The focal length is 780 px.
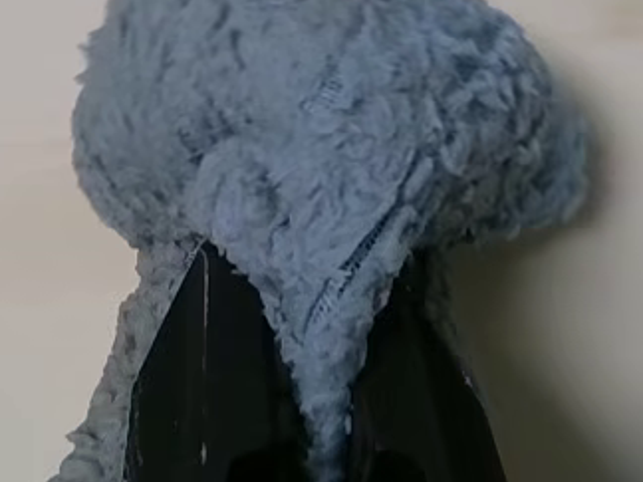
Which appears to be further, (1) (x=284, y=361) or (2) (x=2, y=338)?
(2) (x=2, y=338)

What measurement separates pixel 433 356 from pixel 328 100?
0.032 meters

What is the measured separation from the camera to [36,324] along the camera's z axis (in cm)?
15.3

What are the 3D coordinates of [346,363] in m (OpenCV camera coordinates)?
(0.002, 0.013, 0.084)

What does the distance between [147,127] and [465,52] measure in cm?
4.5

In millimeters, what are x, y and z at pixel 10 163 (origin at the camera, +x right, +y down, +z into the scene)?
(-70, -17, 169)

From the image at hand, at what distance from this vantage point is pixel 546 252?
13.2 cm

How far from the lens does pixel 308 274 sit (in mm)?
88

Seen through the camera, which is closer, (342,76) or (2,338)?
(342,76)

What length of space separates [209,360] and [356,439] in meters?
0.017

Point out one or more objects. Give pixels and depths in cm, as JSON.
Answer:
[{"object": "rag", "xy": [312, 118], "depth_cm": 9.3}]

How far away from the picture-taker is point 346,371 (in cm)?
8.4

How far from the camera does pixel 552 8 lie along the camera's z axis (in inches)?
5.39

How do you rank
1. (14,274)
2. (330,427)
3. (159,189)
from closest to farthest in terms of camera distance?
(330,427) < (159,189) < (14,274)

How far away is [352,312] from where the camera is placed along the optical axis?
8.6cm

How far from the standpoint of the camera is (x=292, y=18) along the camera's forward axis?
97 millimetres

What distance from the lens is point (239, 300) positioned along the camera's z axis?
0.302ft
